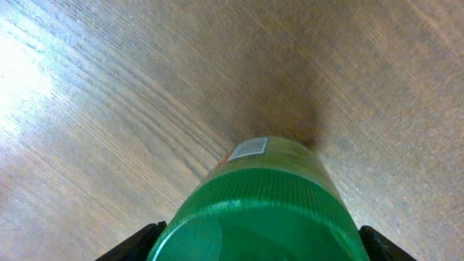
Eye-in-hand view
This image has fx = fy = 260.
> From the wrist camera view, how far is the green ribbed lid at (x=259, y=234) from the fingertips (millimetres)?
Around 10 millimetres.
